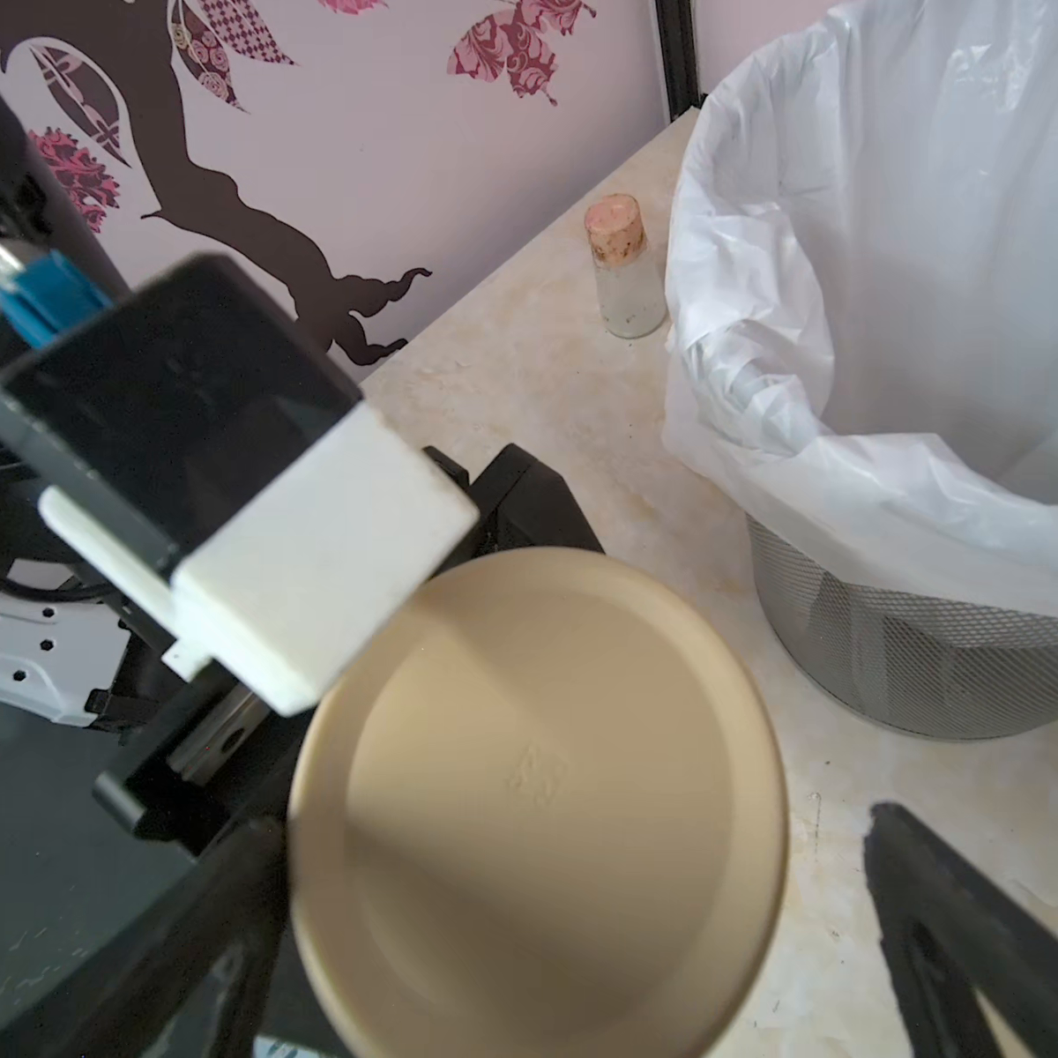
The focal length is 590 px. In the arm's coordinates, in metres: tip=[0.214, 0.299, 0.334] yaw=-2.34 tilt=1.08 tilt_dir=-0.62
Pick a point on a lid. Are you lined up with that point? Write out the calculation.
Lid: pixel (539, 805)
Spot straight below the gripper: (580, 847)
Gap right in the image ~ -0.005 m
Gap up in the image ~ 0.005 m
Image right, in the arm's axes = (cos(yaw), sin(yaw)) = (cos(-2.34), sin(-2.34)) = (-0.696, -0.718)
Image up, in the arm's axes = (-sin(yaw), cos(yaw)) = (0.718, -0.696)
Move = gap right * image right + gap up * image up = -0.005 * (-0.696, -0.718) + 0.005 * (0.718, -0.696) = (0.007, 0.000) m
Target = tip + move = (0.214, 0.299) + (0.007, 0.000) = (0.221, 0.299) m
Distance to move = sqrt(0.007**2 + 0.000**2) = 0.007 m
Lined up (within 0.02 m)? 0.007 < 0.02, so yes
